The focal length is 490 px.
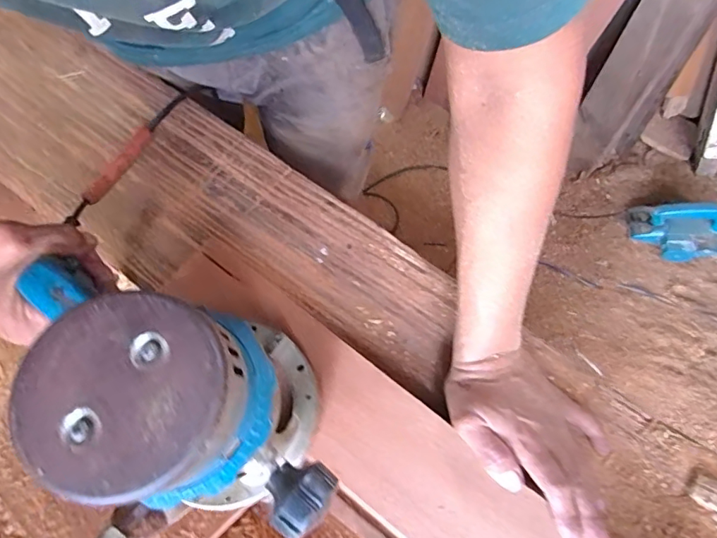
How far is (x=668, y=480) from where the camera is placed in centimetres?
43.7

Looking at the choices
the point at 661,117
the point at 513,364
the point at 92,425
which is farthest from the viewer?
the point at 661,117

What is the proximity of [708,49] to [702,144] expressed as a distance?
23.6 cm

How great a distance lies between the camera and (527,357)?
0.458 m

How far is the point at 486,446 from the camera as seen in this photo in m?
0.402

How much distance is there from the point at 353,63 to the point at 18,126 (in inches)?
15.40

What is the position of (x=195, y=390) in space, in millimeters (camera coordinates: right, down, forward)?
(-78, 59, 242)

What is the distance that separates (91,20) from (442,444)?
429 millimetres

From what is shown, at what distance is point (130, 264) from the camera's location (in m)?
0.528

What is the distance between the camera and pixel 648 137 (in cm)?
135.7

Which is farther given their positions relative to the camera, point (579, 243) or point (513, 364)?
point (579, 243)

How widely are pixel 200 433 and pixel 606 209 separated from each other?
50.32 inches

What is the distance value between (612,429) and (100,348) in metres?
0.436

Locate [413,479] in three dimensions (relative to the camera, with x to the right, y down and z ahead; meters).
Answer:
(0.047, 0.177, 0.412)

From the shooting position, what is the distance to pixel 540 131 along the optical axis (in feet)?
0.992

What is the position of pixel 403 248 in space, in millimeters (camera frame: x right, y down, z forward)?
(48, -21, 521)

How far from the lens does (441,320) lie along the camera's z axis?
49.5 centimetres

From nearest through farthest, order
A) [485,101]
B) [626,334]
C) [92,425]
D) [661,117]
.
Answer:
[92,425]
[485,101]
[626,334]
[661,117]

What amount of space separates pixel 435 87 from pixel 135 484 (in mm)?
1411

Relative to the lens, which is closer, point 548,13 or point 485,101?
point 548,13

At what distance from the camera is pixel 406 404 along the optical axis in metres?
0.430

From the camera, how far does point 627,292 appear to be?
3.911 ft
